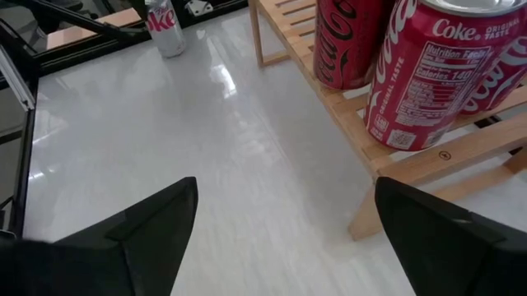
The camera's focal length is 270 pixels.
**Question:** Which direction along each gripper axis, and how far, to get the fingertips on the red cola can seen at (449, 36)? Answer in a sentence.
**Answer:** Using the gripper's own axes, the move from the fingertips to the red cola can seen at (449, 36) is 3.3 inches right, 2.4 inches up and 2.0 inches forward.

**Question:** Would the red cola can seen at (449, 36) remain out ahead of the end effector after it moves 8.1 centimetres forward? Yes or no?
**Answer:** No

